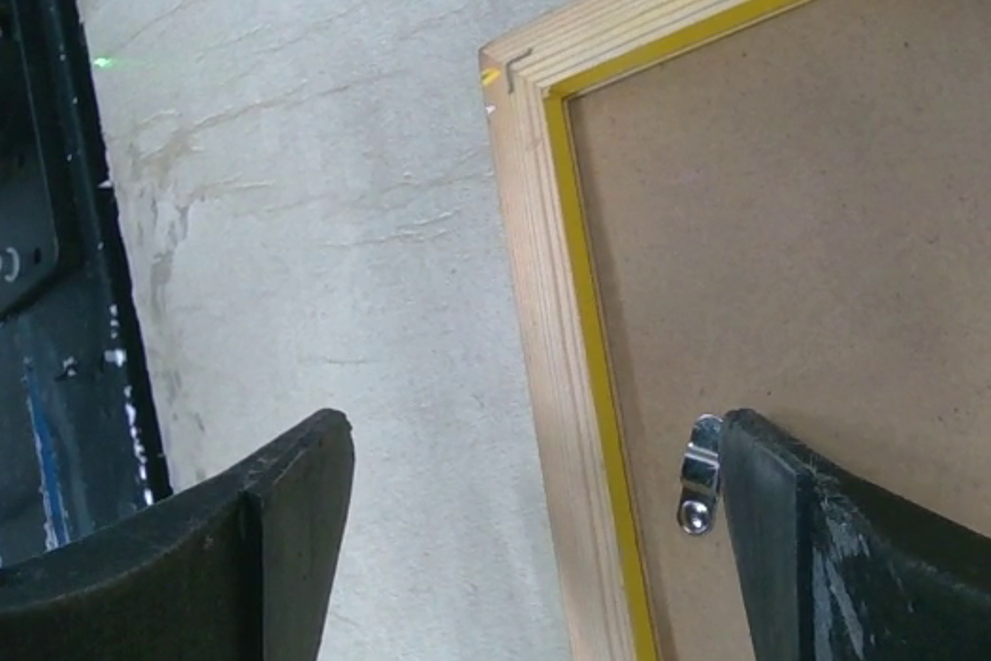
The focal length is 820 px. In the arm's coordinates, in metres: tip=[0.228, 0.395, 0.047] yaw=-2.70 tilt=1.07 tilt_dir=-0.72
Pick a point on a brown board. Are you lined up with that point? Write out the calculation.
Brown board: pixel (959, 194)
Where the gripper would land if it went straight down: (583, 420)
Error right in the image ≈ 0.067 m
Error up in the image ≈ 0.038 m
Image right, in the arm's axes = (cos(yaw), sin(yaw)) = (cos(-2.70), sin(-2.70)) = (-0.904, -0.427)
Image up, in the arm's axes = (-sin(yaw), cos(yaw)) = (0.427, -0.904)
Move = error right × image right + error up × image up = 0.067 × (-0.904, -0.427) + 0.038 × (0.427, -0.904) = (-0.044, -0.063) m
New position = tip + move = (0.228, 0.395) + (-0.044, -0.063) = (0.184, 0.332) m
Distance to move = √((-0.044)² + (-0.063)²) = 0.077 m
Lined up (within 0.02 m)? 0.077 ≥ 0.02, so no
